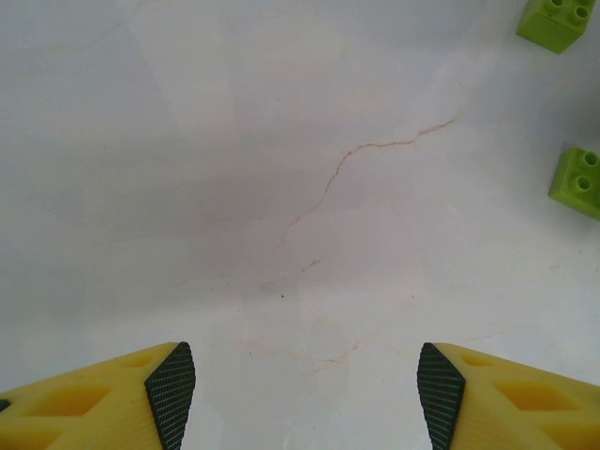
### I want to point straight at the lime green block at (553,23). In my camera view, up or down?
up

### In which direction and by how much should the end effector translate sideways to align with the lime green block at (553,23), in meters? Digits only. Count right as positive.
0.149

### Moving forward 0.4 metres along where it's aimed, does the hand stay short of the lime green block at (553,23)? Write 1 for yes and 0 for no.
0

